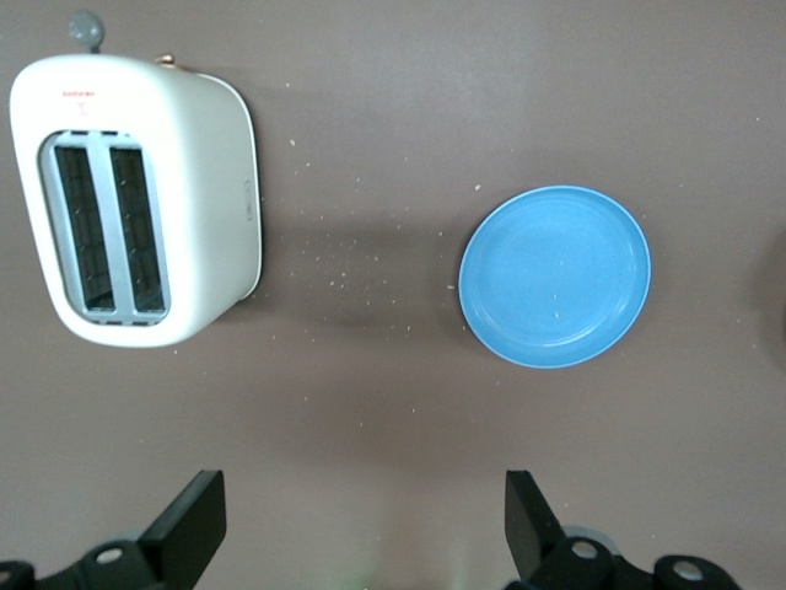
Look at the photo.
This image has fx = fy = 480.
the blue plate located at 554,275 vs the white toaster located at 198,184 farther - The blue plate
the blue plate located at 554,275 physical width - 199 mm
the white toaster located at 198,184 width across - 193 mm
